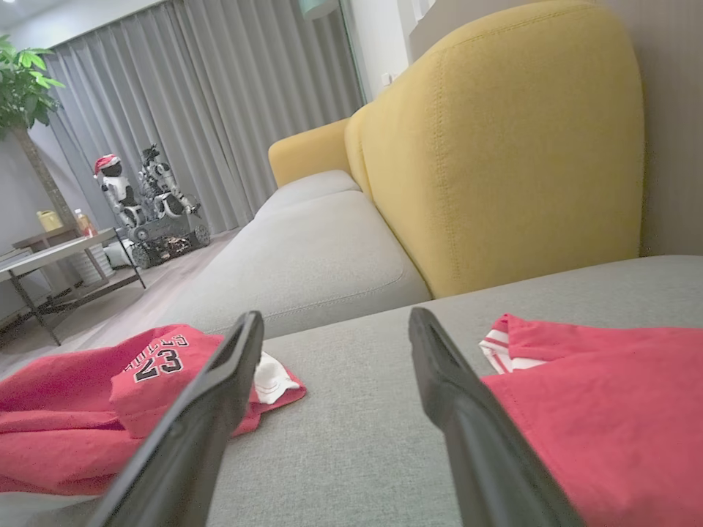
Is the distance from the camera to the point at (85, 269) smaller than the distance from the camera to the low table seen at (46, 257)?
No.

